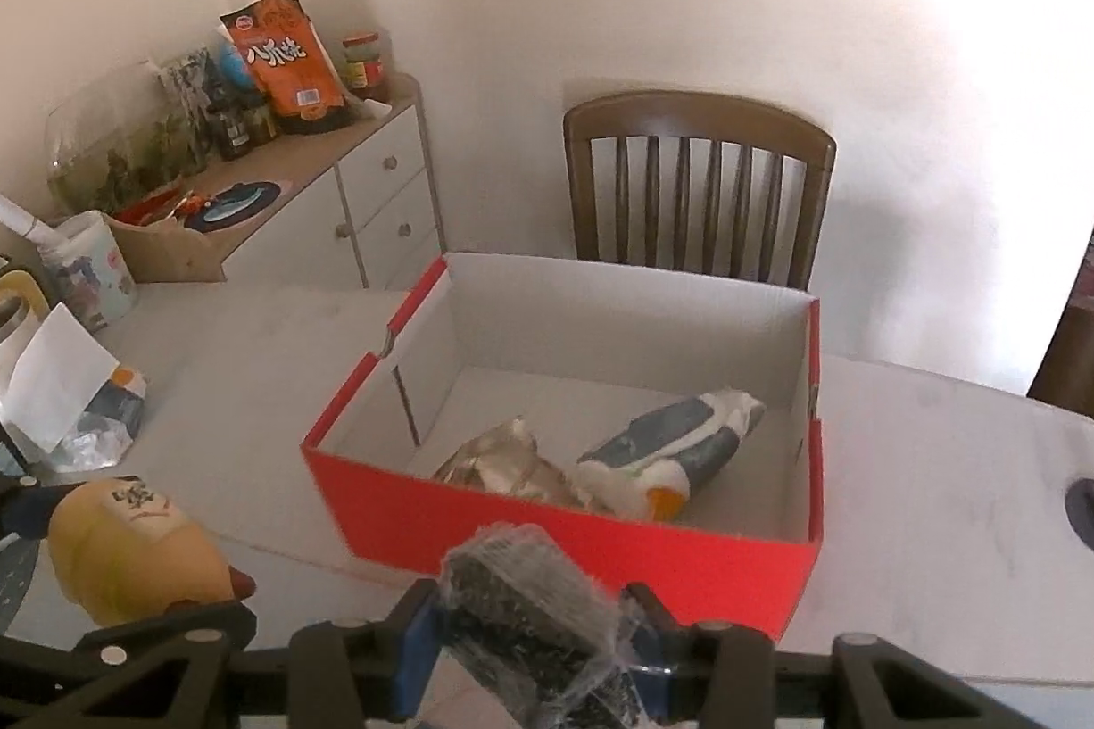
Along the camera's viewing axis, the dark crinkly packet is 11.7 centimeters out.
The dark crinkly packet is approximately 2.9 centimeters in width.
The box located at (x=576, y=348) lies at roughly 51.5 centimeters from the camera.
